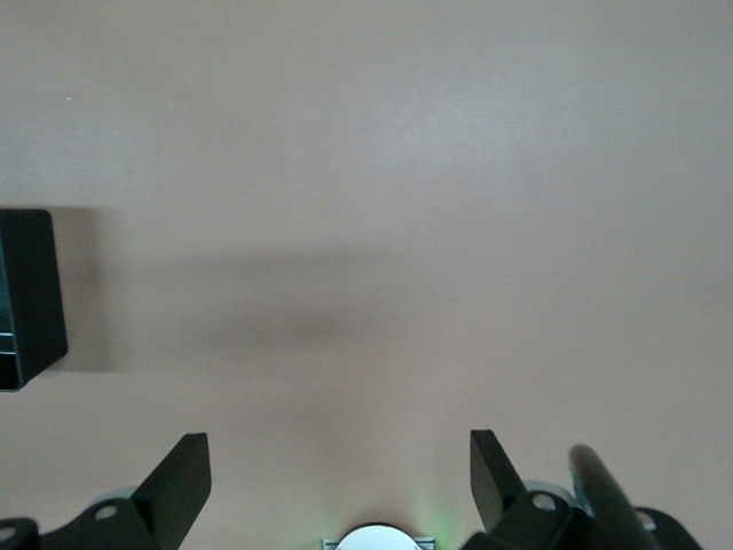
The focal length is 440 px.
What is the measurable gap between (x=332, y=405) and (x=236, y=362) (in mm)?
160

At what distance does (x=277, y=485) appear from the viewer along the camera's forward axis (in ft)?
2.35

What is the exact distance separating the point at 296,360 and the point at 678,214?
1.898ft

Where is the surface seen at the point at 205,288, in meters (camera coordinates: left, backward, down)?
(0.240, -0.648, 0.017)

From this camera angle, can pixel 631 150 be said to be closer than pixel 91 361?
Yes

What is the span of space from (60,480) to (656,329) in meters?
0.97

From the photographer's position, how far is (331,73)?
1.897 ft

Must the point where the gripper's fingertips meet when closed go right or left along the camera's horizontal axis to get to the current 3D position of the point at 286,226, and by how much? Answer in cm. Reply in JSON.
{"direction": "left", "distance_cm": 10.5}

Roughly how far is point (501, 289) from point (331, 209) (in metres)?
0.27

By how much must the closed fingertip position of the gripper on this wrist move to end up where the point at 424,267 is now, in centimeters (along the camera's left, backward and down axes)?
(-8.9, -46.7, -7.3)

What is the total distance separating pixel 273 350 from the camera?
0.67 metres

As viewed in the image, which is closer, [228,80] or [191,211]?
[228,80]

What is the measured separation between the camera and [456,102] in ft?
1.91

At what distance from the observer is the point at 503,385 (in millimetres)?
665

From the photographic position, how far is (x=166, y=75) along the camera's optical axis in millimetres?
585

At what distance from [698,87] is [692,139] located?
0.06m

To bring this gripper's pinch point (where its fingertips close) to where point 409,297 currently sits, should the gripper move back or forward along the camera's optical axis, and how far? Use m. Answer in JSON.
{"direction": "forward", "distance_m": 0.477}

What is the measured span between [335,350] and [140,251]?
317 millimetres

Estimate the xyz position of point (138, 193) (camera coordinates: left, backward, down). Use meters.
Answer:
(0.326, -0.621, -0.118)

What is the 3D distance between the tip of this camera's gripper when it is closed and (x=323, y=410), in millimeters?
545

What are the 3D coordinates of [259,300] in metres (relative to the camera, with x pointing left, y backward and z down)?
(0.161, -0.650, 0.035)

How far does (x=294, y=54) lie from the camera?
0.57 m

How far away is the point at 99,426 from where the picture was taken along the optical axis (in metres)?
0.70

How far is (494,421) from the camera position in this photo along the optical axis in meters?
0.68

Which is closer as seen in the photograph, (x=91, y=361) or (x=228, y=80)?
(x=228, y=80)
